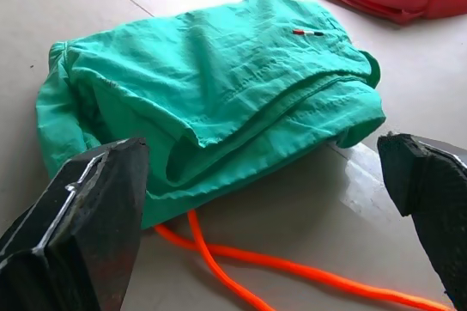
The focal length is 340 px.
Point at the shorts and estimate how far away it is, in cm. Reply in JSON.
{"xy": [217, 102], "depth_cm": 21.9}
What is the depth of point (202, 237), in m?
0.191
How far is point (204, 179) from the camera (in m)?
0.195
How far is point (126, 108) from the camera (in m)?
0.212
